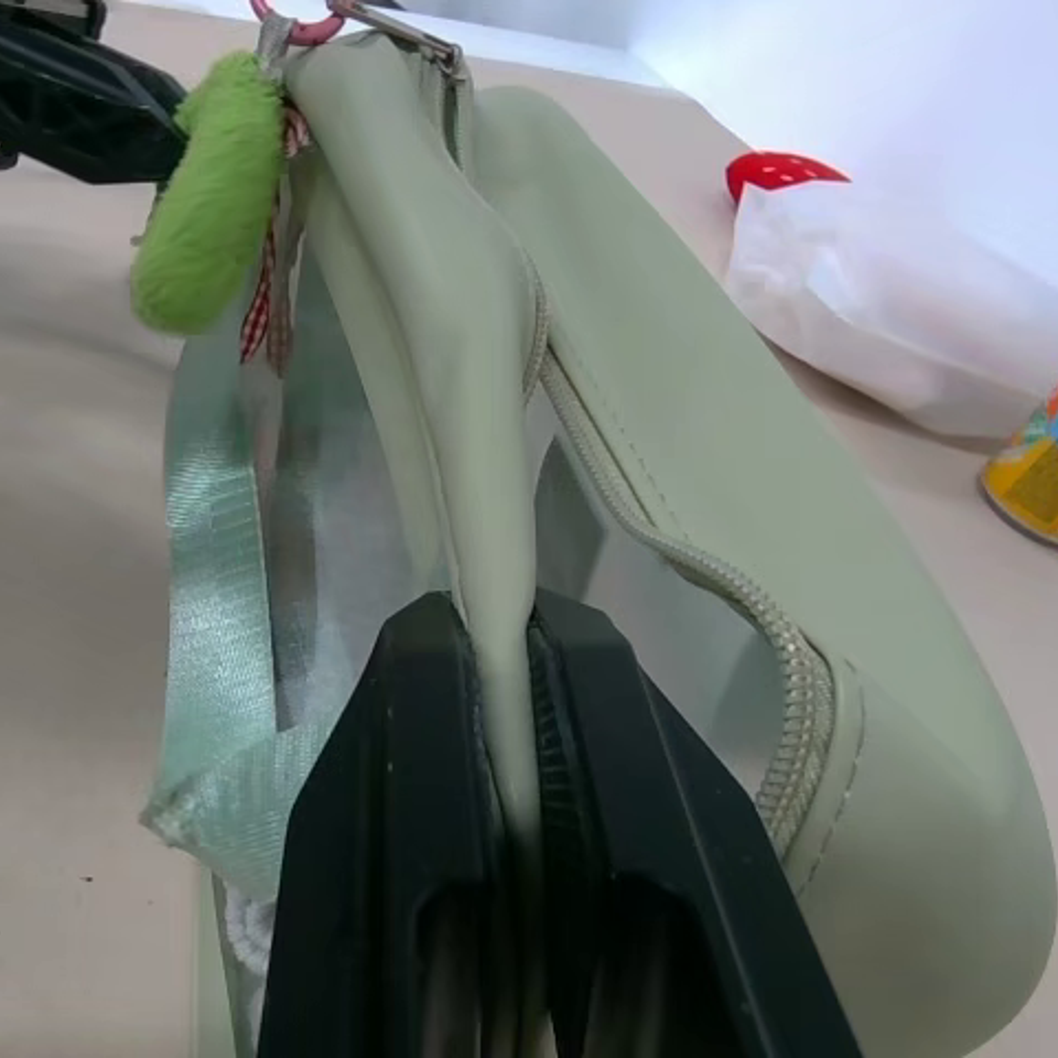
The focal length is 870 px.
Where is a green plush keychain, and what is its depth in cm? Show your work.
Pixel: (208, 219)
Endpoints: (175, 332), (255, 57)
Span in the image = √((255 - 175)² + (332 - 57)²) = 286 px
Actual span ≈ 5.4 cm
Distance from the camera = focal length × actual span / span in the image = 870 × 5.4 / 286 = 16.4 cm
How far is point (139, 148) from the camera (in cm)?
20.5
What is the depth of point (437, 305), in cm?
10.8
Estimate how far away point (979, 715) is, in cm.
8.5
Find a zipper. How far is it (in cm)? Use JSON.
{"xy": [796, 761], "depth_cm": 7.5}
